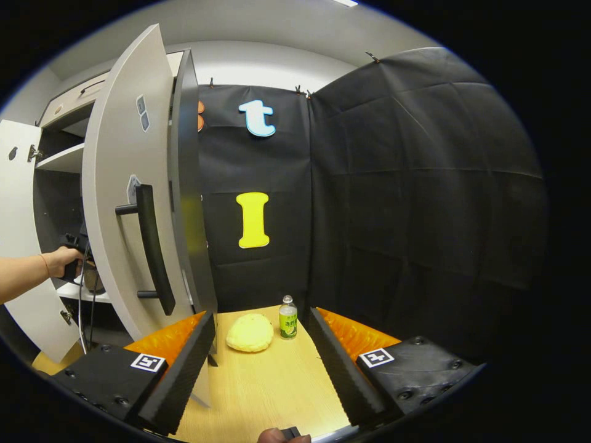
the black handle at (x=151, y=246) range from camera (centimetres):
13.9
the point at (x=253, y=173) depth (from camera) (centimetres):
99.3
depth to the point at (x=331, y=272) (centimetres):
107.1
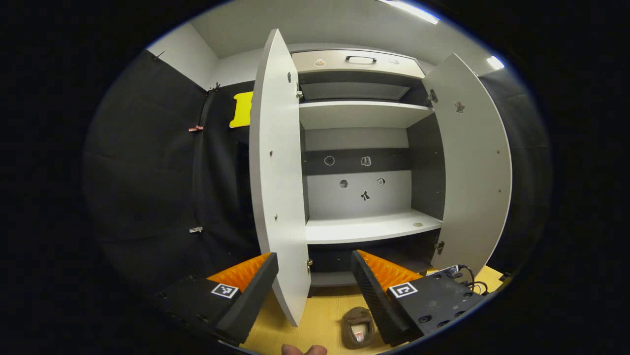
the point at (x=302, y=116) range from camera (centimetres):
52.0
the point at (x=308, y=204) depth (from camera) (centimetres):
71.3
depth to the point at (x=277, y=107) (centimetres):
24.4
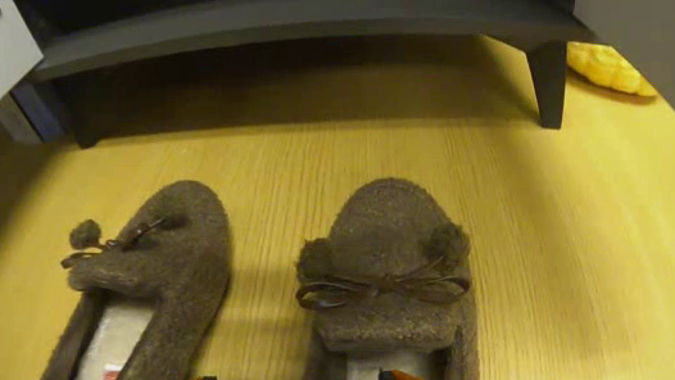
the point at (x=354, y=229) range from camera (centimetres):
20.9
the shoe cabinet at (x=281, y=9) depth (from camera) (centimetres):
28.6
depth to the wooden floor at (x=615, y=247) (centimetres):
25.0
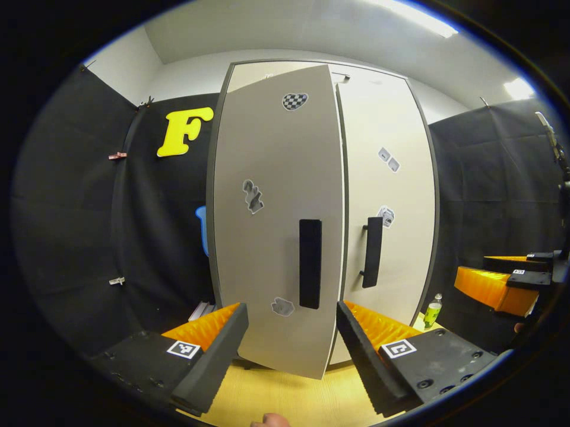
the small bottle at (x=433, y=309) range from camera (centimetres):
50.4
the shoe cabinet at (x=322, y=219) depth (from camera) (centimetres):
27.1
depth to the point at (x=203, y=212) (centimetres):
86.6
